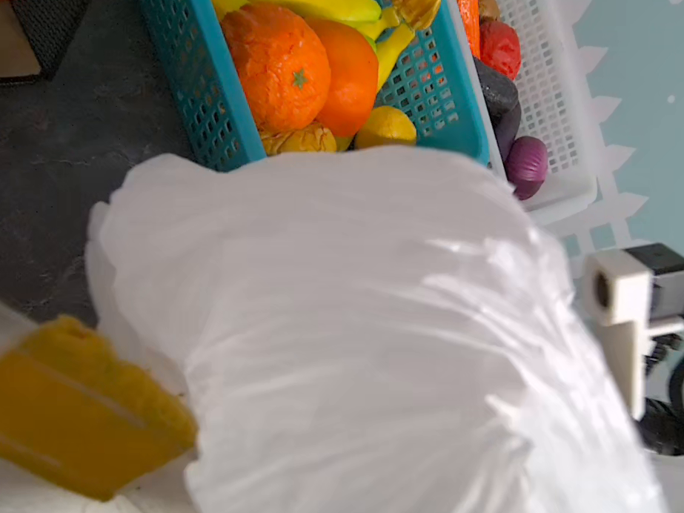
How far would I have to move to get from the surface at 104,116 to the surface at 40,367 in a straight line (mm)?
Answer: roughly 291 mm
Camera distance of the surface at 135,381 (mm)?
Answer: About 100 mm.
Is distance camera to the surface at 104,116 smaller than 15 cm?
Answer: No.
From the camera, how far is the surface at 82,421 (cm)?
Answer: About 10.0 cm.
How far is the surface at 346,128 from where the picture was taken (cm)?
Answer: The surface at 346,128 sits about 38.7 cm away.
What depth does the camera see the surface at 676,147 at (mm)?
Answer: Somewhere near 579 mm.
